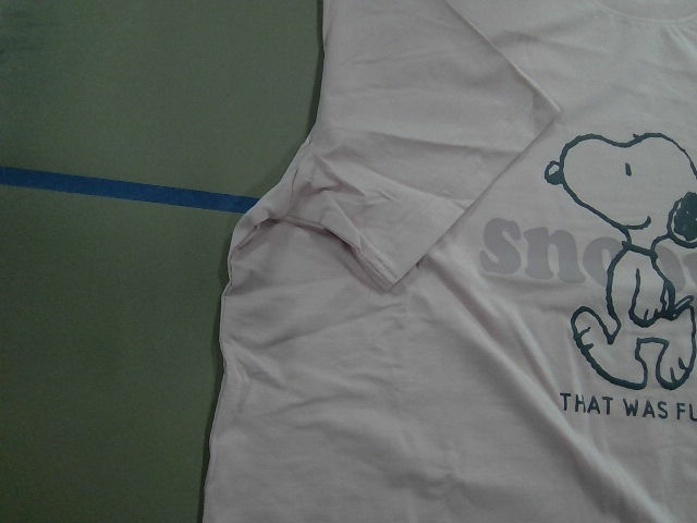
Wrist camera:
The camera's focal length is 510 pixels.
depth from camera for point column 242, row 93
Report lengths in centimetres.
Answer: 30.1 cm
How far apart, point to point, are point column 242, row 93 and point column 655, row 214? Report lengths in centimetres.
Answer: 27.5 cm
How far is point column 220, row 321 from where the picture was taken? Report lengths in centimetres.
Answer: 27.0 cm
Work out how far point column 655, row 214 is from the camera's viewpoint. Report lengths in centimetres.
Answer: 33.3 cm
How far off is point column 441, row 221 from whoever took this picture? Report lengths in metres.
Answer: 0.303 m
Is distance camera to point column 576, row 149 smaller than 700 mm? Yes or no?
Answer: Yes
